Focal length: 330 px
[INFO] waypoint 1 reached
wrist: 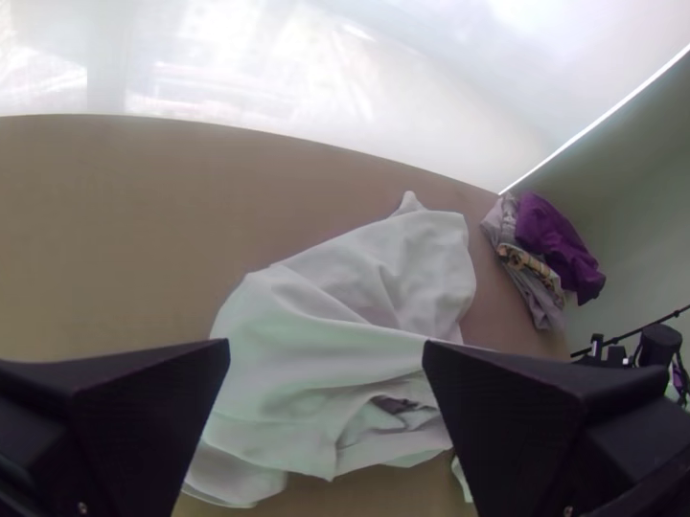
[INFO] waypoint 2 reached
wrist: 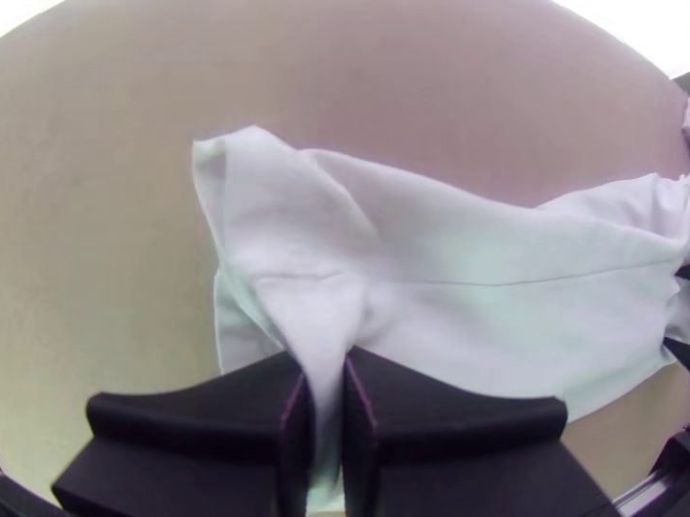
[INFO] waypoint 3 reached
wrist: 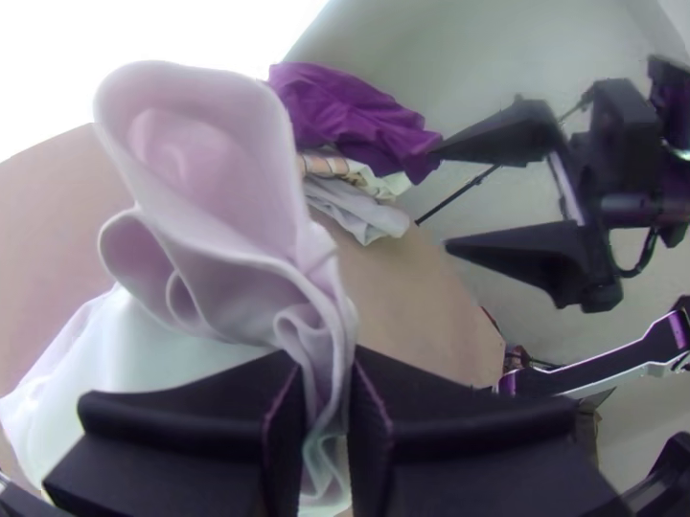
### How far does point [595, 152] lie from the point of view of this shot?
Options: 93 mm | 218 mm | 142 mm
142 mm

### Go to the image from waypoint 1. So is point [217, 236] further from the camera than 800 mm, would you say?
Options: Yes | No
No

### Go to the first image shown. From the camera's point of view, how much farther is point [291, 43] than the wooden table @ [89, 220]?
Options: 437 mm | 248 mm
248 mm

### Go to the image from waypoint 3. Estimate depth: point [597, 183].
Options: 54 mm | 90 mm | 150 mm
150 mm

